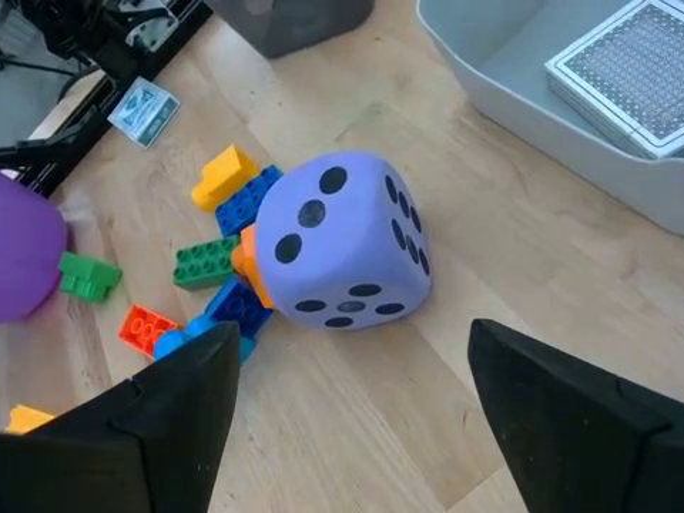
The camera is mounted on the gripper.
What's the spatial distance between the purple die at (x=342, y=242) and the spot at (x=180, y=214)?
A. 25.9 cm B. 44.0 cm
Answer: A
Is the spot at (x=134, y=134) nearer to the camera than the purple die at (x=342, y=242), or the other way round?
A. the purple die at (x=342, y=242) B. the spot at (x=134, y=134)
Answer: A
distance camera the spot at (x=505, y=70)
A. 134.6 cm B. 65.2 cm C. 31.6 cm D. 277.8 cm
Answer: C
distance camera the spot at (x=197, y=67)
A. 28.1 cm B. 52.0 cm
Answer: B
